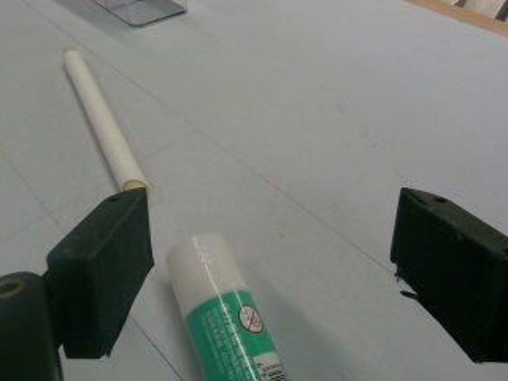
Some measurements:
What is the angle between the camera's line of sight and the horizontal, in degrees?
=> 50 degrees
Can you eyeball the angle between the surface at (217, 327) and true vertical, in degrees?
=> 70 degrees
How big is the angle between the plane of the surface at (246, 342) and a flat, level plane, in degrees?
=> 5 degrees
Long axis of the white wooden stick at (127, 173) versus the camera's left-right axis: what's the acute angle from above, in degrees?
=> 59 degrees
